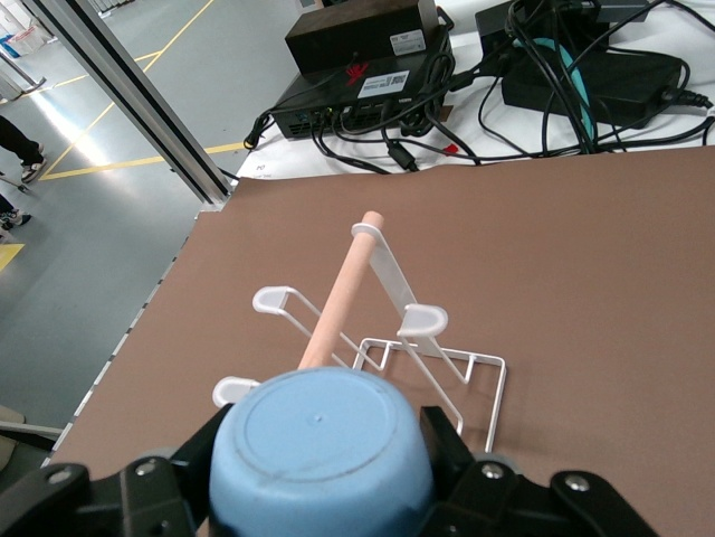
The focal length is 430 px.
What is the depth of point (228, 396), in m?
0.245
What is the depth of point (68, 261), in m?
2.421
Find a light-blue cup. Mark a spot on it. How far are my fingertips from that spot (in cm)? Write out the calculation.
Where the fingertips would meet: at (333, 437), depth ≈ 16.4 cm
Light-blue cup: at (321, 452), depth ≈ 11.2 cm
Ahead = object depth − fingertip depth = 11.2 − 16.4 = -5.2 cm
Right of the fingertips ≈ 0.0 cm
Down from the fingertips ≈ -1.6 cm
Total distance = √(ahead² + right² + down²) = √((-5.2)² + 0.0² + (-1.6)²) = 5.4 cm
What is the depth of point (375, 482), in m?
0.107
